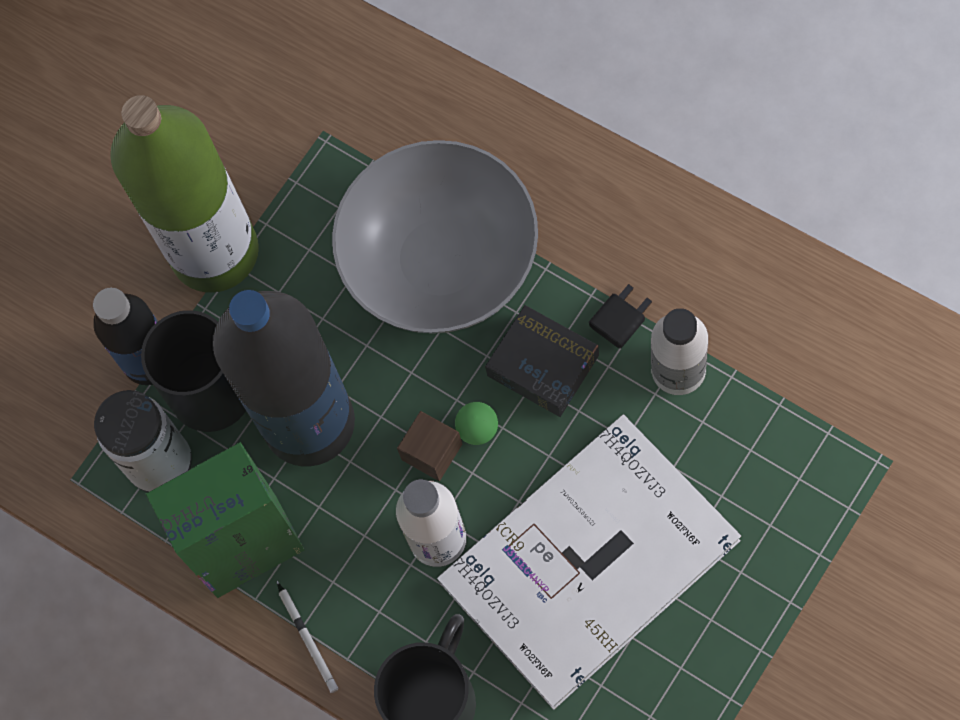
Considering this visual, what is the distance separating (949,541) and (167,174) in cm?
76.8

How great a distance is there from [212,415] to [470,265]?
286 mm

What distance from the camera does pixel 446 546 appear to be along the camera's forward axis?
185.6 centimetres

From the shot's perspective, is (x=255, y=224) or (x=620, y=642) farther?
(x=255, y=224)

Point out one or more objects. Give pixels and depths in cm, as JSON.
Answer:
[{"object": "ball", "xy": [476, 423], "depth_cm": 191.3}, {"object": "mug", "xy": [190, 368], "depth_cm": 199.0}]

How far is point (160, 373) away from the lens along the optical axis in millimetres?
1941

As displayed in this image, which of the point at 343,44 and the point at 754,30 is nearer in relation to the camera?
the point at 343,44

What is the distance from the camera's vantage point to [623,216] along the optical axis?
2.011 meters

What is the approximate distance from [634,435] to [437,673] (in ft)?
0.923

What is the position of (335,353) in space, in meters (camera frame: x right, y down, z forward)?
(-0.137, -0.006, 1.987)

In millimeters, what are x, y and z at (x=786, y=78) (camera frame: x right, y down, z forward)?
(416, -382, 2835)

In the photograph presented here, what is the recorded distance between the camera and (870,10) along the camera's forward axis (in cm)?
285.7

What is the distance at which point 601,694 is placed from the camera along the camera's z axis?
6.112 ft

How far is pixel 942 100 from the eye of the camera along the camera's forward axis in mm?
2806

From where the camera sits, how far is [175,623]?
2658mm

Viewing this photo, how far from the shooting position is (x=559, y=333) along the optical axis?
1.943 m

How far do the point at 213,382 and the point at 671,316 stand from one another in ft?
1.350
